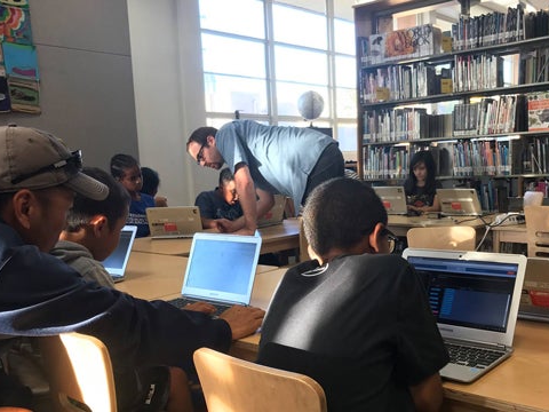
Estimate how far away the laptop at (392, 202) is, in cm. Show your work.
Edges: (374, 189), (404, 189)
True span ≈ 24.9 cm
Span in the image = 404 - 374 = 30 px
Focal length ≈ 540 px
Distance from the camera = focal length × true span / span in the image = 540 × 24.9 / 30 = 448.2 cm
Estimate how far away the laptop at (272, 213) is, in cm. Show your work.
Edges: (282, 196), (260, 227)
True span ≈ 29.1 cm
Span in the image = √((282 - 260)² + (227 - 196)²) = 38 px
Distance from the camera = focal length × true span / span in the image = 540 × 29.1 / 38 = 413.5 cm
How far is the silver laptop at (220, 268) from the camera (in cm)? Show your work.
Edges: (169, 301), (250, 301)
True span ≈ 30.3 cm
Span in the image = 250 - 169 = 81 px
Distance from the camera = focal length × true span / span in the image = 540 × 30.3 / 81 = 202.0 cm
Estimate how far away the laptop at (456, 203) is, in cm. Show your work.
Edges: (436, 202), (480, 202)
True span ≈ 34.3 cm
Span in the image = 480 - 436 = 44 px
Distance from the camera = focal length × true span / span in the image = 540 × 34.3 / 44 = 421.0 cm
